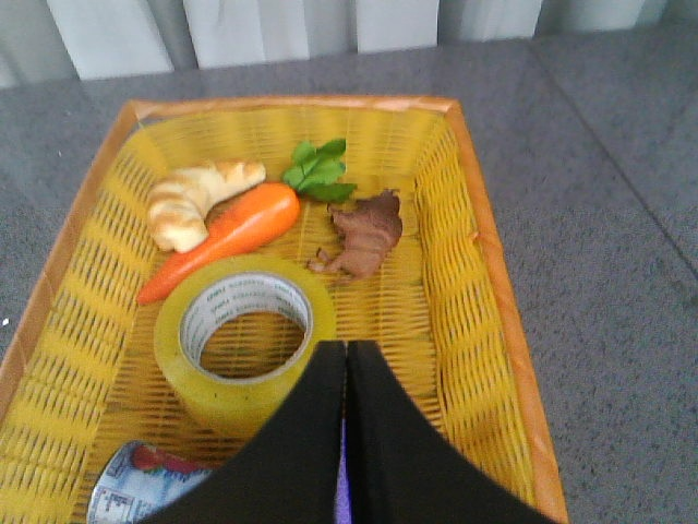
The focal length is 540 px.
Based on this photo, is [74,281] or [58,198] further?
[58,198]

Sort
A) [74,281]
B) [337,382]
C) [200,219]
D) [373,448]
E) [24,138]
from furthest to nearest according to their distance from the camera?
[24,138]
[200,219]
[74,281]
[337,382]
[373,448]

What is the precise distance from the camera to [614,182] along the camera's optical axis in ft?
1.595

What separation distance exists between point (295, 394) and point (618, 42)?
2.272ft

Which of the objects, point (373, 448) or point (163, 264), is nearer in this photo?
point (373, 448)

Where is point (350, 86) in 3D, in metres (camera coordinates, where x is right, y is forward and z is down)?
(0.006, 0.584, -0.176)

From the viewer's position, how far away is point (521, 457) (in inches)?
10.83

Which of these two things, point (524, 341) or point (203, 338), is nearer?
point (524, 341)

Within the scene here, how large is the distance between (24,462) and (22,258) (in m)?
0.205

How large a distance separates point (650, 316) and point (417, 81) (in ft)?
1.094

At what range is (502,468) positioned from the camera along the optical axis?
0.285 meters

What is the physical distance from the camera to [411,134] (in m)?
0.469

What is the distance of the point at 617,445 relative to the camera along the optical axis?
1.113 ft

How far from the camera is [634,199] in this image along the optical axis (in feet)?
1.552

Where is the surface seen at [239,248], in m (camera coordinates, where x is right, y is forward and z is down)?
(-0.080, 0.407, -0.001)

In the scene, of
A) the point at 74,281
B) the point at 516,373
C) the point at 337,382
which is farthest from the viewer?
the point at 74,281

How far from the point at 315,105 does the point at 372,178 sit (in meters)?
0.080

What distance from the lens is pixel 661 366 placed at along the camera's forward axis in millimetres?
373

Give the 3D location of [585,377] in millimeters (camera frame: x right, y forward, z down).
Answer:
(163, 369, 87)

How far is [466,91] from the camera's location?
575 millimetres

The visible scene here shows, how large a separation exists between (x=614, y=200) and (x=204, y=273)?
0.354 m

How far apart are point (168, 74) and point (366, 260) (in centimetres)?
35.7

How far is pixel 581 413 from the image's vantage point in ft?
1.158
